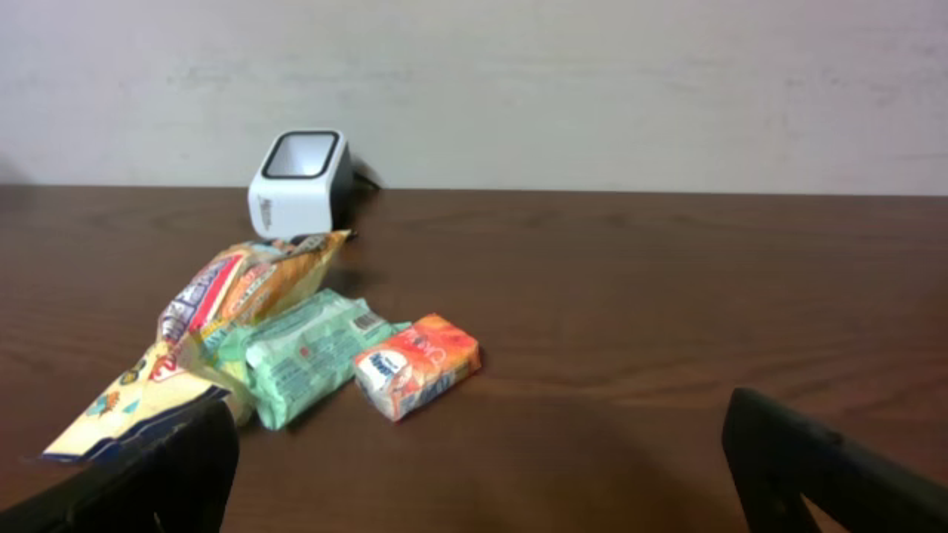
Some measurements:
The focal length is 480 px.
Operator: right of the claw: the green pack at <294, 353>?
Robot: No.
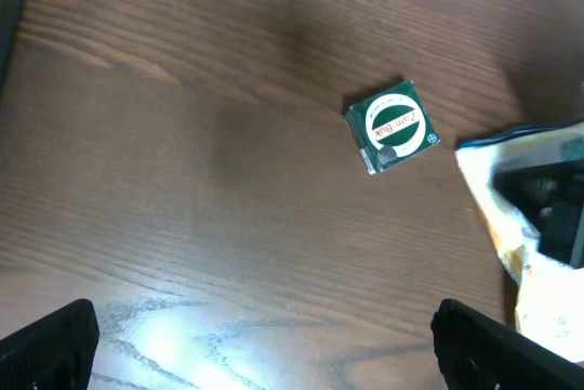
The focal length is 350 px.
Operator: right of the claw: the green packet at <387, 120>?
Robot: Yes.
